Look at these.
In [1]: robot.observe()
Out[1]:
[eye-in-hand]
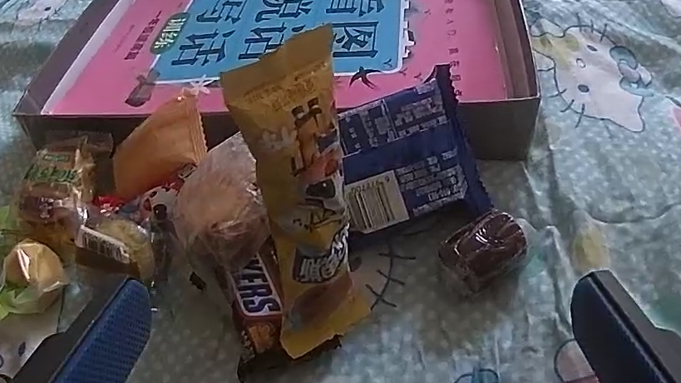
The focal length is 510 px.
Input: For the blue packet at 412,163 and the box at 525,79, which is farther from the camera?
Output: The box
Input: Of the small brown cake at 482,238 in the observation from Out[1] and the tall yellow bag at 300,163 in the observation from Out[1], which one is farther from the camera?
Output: The small brown cake
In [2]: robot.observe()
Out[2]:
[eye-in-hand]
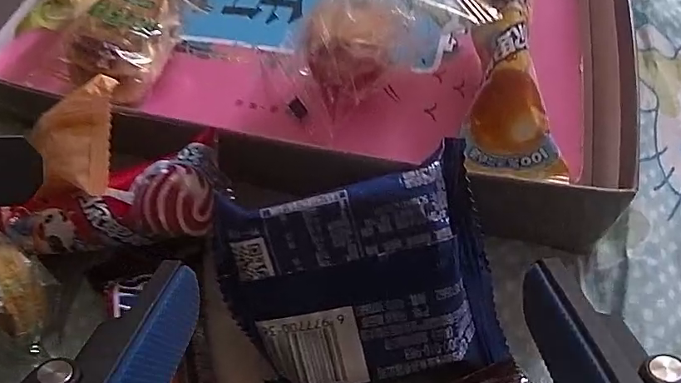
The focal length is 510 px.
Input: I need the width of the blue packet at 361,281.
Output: 3 in
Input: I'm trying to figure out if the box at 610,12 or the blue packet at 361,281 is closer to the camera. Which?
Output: The blue packet
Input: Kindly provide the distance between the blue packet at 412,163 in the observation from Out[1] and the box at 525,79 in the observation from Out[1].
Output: 3 in
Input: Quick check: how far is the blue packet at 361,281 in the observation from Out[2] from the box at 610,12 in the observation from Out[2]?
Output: 6 in
